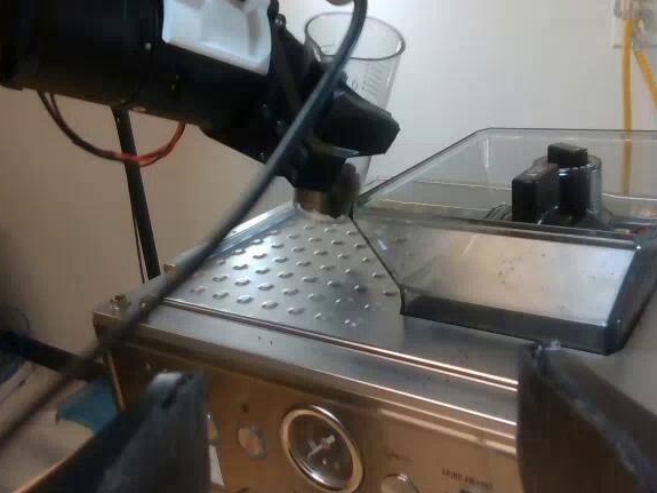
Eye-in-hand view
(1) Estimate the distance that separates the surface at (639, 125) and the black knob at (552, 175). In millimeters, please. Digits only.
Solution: 808
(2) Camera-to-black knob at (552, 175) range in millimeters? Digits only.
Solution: 335
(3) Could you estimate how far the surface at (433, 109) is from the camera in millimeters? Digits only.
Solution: 1218
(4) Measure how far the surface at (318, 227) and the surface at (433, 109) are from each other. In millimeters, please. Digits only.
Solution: 803
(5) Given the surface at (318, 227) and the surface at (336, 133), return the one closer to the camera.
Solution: surface at (336, 133)
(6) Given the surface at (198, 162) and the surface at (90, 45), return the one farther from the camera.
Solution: surface at (198, 162)
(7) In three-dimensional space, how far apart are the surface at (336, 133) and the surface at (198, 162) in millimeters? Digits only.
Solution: 1352
